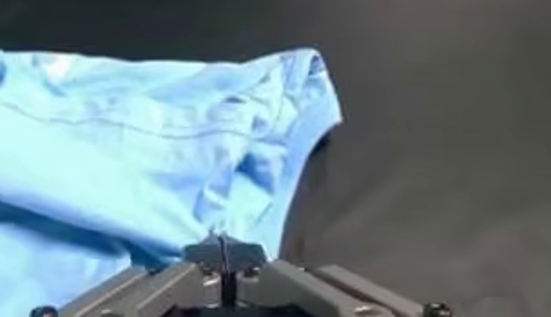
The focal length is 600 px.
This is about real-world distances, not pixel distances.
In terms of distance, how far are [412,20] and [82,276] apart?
0.239 m

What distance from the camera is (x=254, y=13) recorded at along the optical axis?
359mm

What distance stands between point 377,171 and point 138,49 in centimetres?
14.9

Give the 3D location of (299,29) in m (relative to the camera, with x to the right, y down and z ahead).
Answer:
(0.014, -0.076, 0.353)

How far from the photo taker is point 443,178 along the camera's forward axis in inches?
11.53

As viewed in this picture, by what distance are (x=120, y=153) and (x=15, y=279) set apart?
0.071 metres

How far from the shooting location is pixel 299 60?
0.986ft

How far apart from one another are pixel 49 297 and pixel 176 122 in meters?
0.093

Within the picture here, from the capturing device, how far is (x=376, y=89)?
1.069 ft

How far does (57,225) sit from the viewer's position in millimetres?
248

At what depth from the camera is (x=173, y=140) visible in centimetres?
26.0

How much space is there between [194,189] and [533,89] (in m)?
0.191

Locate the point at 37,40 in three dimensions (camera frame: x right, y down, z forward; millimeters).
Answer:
(-140, -69, 332)

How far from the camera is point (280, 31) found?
35.1cm

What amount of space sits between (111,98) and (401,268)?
0.153m

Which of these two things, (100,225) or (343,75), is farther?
(343,75)

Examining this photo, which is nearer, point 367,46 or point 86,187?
point 86,187

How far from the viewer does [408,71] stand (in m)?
0.336

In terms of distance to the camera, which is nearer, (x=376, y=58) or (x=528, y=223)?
(x=528, y=223)

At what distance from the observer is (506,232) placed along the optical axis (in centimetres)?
27.7

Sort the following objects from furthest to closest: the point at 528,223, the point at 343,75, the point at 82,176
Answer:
1. the point at 343,75
2. the point at 528,223
3. the point at 82,176

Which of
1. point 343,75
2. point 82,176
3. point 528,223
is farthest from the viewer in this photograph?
point 343,75

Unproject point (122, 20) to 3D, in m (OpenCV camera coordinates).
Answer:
(-0.093, -0.083, 0.349)
